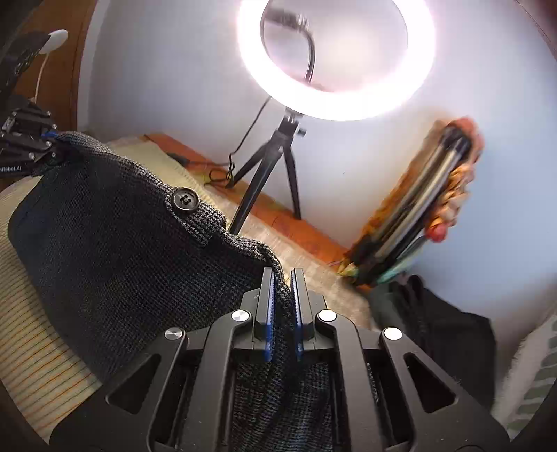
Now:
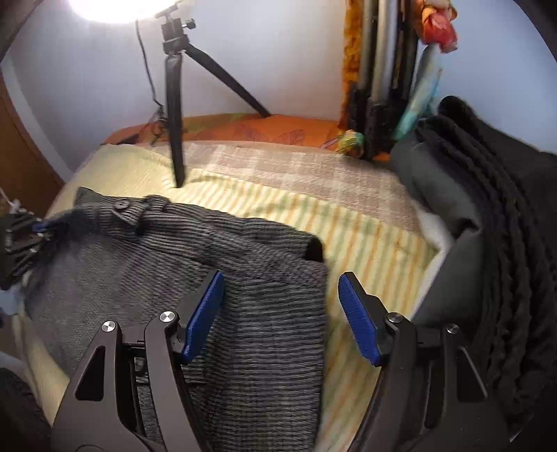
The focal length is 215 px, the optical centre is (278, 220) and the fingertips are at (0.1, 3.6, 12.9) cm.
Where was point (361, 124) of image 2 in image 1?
[360, 261]
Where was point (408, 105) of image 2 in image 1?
[394, 266]
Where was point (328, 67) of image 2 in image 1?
[357, 212]
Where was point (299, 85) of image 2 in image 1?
[334, 214]
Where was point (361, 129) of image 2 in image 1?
[358, 264]
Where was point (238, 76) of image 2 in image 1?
[299, 182]
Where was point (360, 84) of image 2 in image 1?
[374, 238]
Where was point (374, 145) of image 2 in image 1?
[363, 281]
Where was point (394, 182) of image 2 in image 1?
[364, 305]
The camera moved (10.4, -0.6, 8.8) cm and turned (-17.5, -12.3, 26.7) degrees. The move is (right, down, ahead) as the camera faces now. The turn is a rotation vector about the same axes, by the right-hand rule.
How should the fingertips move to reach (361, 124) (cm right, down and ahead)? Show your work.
Same point in image 1: (360, 261)
Lens distortion: noticeable, but triangulation still works here
Corrected for the turn = (360, 261) rotated by (17.5, 12.3, -26.7) degrees = (415, 139)
Disparity in x = 415 - 361 = 54 px
Pixels from centre = 415 - 278 = 137 px
Depth = (focal length · move right - pixels from centre · move ahead) / disparity = (215 · 10.4 - 137 · 8.8) / 54 = (2236 - 1205.6) / 54 = 1030.4 / 54 = 19.1 cm
Right of the camera ≈ 8.4 cm
Down from the camera ≈ -9.8 cm
From the fingertips = (right, down, depth) - fingertips = (8.4, -9.8, 19.1) - (0.1, 3.6, 12.9) = (8.3, -13.4, 6.2) cm
Would the fingertips close on that exact spot? no
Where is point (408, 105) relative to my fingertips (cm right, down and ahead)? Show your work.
Same point in image 1: (394, 266)
Lens distortion: noticeable, but triangulation still works here
Corrected for the turn = (394, 266) rotated by (17.5, 12.3, -26.7) degrees = (459, 124)
Disparity in x = 459 - 408 = 51 px
Pixels from centre = 459 - 278 = 181 px
Depth = (focal length · move right - pixels from centre · move ahead) / disparity = (215 · 10.4 - 181 · 8.8) / 51 = (2236 - 1592.8) / 51 = 643.2 / 51 = 12.6 cm
Right of the camera ≈ 10.1 cm
Down from the camera ≈ -8.9 cm
From the fingertips = (right, down, depth) - fingertips = (10.1, -8.9, 12.6) - (0.1, 3.6, 12.9) = (10.0, -12.5, -0.3) cm
Would the fingertips close on that exact spot? no
